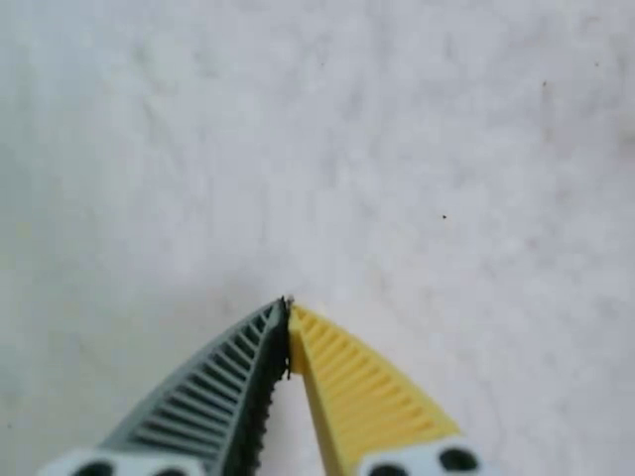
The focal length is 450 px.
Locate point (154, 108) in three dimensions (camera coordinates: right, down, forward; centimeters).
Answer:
(-6.3, -5.0, 17.0)

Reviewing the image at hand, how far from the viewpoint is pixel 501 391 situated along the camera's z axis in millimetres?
140

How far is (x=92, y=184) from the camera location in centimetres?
16.6

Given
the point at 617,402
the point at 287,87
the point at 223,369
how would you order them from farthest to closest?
the point at 287,87, the point at 617,402, the point at 223,369

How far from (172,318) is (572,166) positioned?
14.6 cm

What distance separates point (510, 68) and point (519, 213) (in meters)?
0.05

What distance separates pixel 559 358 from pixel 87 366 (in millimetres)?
153

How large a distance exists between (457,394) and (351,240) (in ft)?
0.20

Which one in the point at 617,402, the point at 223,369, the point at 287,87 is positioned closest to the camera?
the point at 223,369

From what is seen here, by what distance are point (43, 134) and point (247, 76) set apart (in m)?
0.08

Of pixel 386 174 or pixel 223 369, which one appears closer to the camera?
pixel 223 369

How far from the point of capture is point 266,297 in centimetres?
15.2

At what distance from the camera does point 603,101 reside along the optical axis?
15.6 cm

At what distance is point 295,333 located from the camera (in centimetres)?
11.7

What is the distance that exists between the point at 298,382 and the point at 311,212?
0.06 m

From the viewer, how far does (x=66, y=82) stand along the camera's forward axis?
176mm

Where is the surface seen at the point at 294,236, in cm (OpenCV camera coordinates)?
(-0.9, -0.1, 15.5)

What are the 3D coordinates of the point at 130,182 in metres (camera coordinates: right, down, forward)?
(-0.069, -0.021, 0.165)

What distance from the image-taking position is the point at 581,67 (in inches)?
6.26

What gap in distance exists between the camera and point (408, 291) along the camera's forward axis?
14.8 centimetres

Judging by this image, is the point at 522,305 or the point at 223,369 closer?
the point at 223,369

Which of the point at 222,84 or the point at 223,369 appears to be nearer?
the point at 223,369

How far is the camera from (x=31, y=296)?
0.16 meters
